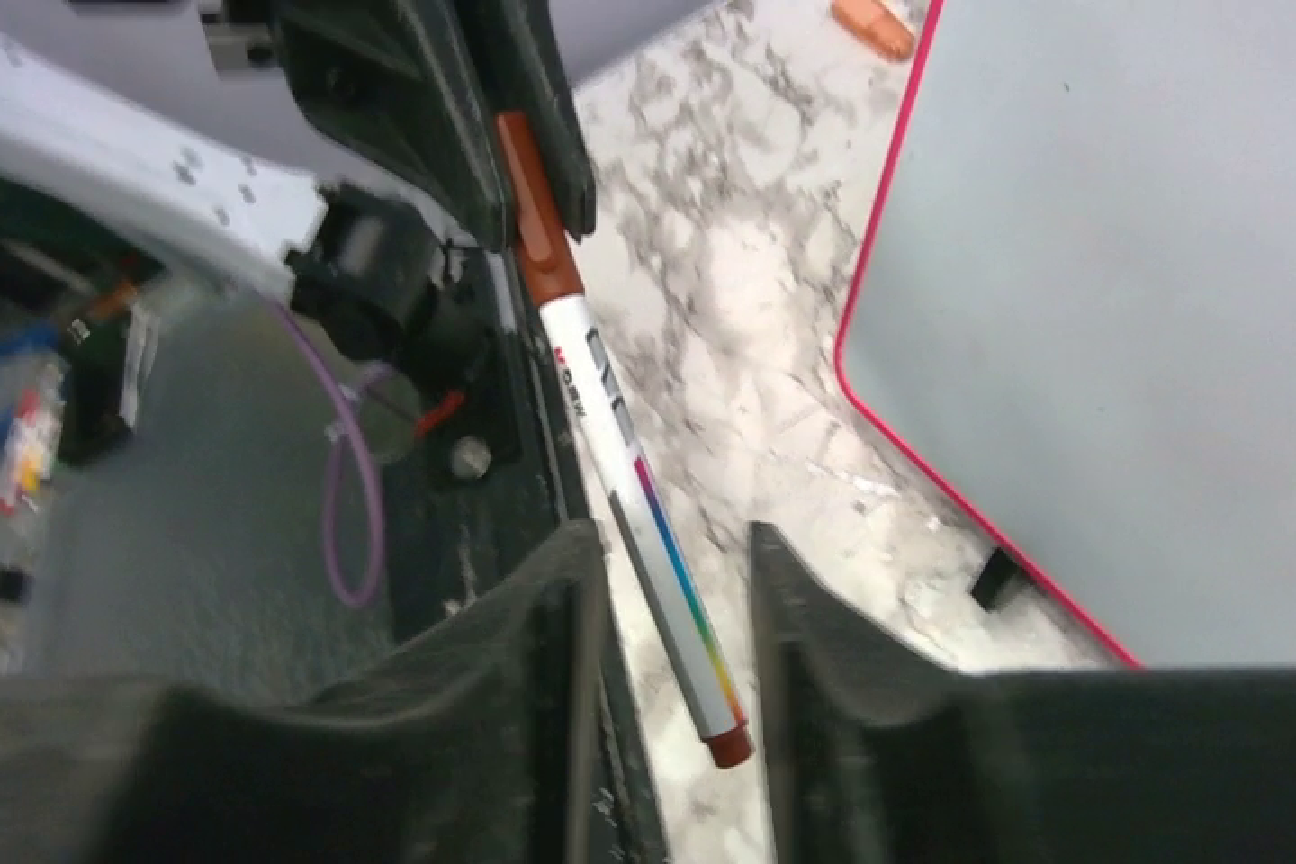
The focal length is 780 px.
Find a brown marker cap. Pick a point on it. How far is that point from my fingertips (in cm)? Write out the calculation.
Where the fingertips would meet: at (675, 537), depth ≈ 14.9 cm
Brown marker cap: at (553, 279), depth ≈ 15.4 cm
Forward = object depth - fingertip depth = 15.4 - 14.9 = 0.5 cm
Right of the fingertips ≈ -2.4 cm
Down from the fingertips ≈ -5.0 cm
Total distance = sqrt(forward^2 + right^2 + down^2) = sqrt(0.5^2 + (-2.4)^2 + (-5.0)^2) = 5.6 cm
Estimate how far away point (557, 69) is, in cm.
15.7
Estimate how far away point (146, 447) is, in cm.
69.8
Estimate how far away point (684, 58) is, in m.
0.62
